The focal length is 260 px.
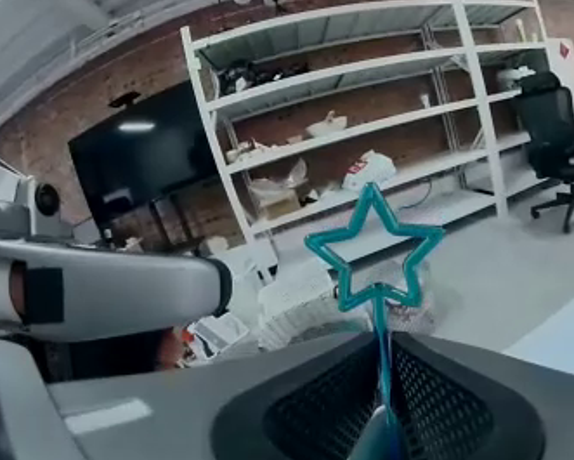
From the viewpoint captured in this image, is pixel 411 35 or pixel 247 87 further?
pixel 411 35

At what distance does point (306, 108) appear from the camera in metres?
2.15

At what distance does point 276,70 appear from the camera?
1636mm

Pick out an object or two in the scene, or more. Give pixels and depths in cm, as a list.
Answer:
- star stick (375, 245): 179.8 cm

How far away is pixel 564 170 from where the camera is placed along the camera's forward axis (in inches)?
37.92

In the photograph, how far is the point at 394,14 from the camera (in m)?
1.49

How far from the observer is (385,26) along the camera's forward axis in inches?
68.11

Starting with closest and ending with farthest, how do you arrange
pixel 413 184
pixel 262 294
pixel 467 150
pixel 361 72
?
pixel 262 294, pixel 361 72, pixel 467 150, pixel 413 184

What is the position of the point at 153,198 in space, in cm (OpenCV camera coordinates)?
(-100.7, -21.5, 201.9)

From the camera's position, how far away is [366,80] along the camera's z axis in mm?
1951

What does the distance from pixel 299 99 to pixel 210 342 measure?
1863mm

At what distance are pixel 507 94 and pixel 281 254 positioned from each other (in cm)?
244.0

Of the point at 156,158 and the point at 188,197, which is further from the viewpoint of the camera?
the point at 188,197

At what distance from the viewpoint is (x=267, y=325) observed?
1061mm

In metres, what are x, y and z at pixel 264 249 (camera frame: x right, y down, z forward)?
(-0.202, 0.168, 2.433)

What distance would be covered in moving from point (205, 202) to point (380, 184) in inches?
60.92

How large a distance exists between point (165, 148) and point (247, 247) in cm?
105.5

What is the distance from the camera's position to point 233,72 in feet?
5.40
